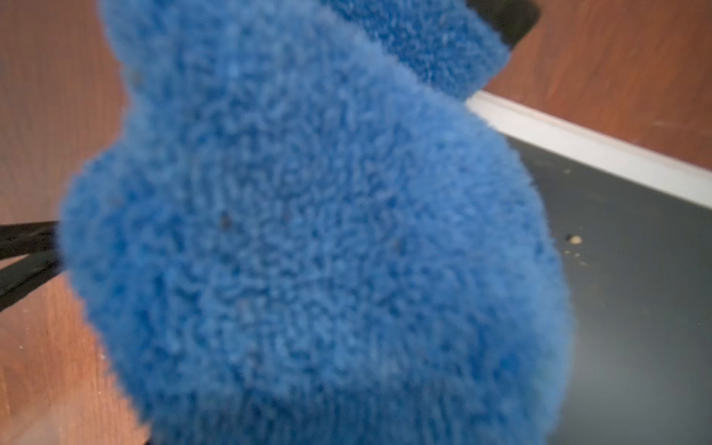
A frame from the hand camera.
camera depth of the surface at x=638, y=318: 3.4 inches
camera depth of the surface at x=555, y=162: 3.2 inches
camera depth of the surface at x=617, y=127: 3.0 inches
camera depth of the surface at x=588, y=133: 3.1 inches
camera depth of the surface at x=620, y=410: 3.7 inches
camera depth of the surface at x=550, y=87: 3.0 inches
